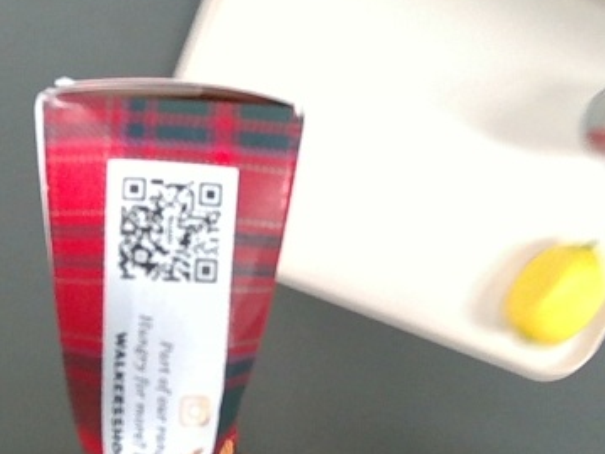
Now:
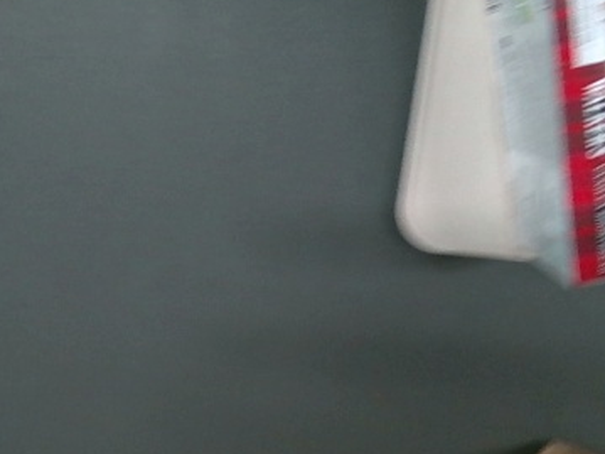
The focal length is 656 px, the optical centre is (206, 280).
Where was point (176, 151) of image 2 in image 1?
out of view
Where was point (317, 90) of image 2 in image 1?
[84, 32]
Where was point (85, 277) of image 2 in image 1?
out of view
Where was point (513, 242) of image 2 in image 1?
hidden
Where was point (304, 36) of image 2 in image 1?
out of view
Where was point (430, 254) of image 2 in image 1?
hidden
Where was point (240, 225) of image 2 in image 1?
out of view
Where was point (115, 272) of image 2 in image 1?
out of view
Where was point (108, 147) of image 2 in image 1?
out of view
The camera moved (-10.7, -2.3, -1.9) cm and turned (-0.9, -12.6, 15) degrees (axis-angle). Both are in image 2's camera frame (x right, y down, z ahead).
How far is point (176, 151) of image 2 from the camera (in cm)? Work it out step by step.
Match in image 1: out of view, so can't triangulate
Estimated depth ≈ 49.2 cm
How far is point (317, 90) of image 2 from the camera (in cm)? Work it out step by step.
Match in image 1: (84, 32)
Lens distortion: small
Corrected for the turn = (84, 32) rotated by (0.9, 12.6, -15) degrees = (168, 48)
Disparity in x = 168 - 317 = -149 px
Pixels from centre = 168 - 206 = -38 px
Depth = (focal length * move right - pixels from centre * move ahead) / disparity = (656 * (-10.7) - (-38) * (-1.9)) / (-149) = (-7019.2 - 72.2) / (-149) = -7091.4 / (-149) = 47.6 cm
